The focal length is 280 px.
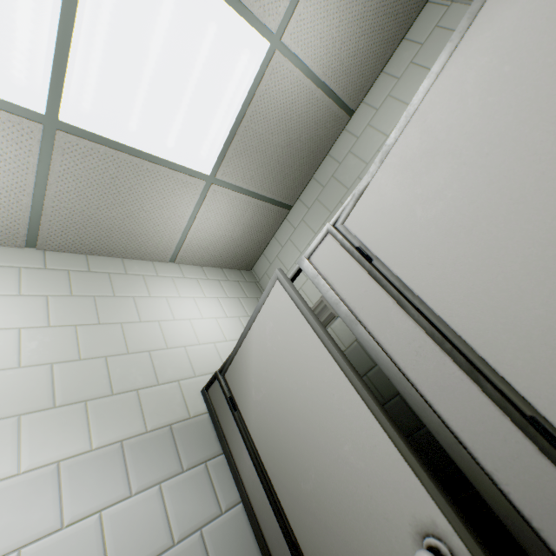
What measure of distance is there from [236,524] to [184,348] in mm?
1055

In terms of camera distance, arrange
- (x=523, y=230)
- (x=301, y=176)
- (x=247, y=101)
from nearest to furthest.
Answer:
(x=523, y=230) < (x=247, y=101) < (x=301, y=176)

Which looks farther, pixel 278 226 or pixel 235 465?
pixel 278 226

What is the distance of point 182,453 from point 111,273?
141 centimetres

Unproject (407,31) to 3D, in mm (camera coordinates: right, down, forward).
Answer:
(1019, -1945, 2195)

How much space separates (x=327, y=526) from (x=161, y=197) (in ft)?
7.15

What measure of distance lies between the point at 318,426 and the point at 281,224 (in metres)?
2.31

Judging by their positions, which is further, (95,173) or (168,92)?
(95,173)

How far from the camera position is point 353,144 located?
8.16 ft

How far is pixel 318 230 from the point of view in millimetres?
2699

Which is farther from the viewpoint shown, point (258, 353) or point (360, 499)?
point (258, 353)

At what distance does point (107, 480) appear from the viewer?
1251mm

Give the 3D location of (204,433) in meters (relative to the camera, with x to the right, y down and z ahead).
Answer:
(-0.43, 0.92, 1.63)

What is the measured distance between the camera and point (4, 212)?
1.70 m

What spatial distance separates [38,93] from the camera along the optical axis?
1.42 metres

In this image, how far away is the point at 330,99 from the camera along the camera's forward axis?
2264mm

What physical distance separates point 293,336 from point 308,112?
1.95 metres

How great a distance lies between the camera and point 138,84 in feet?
5.22

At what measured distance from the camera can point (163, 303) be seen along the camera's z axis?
2215 millimetres

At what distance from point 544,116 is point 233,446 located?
179 centimetres

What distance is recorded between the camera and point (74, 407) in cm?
139

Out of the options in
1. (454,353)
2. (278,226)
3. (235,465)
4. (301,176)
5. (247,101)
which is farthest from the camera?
(278,226)

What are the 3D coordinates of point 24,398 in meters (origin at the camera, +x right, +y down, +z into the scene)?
(-1.19, 0.57, 1.31)
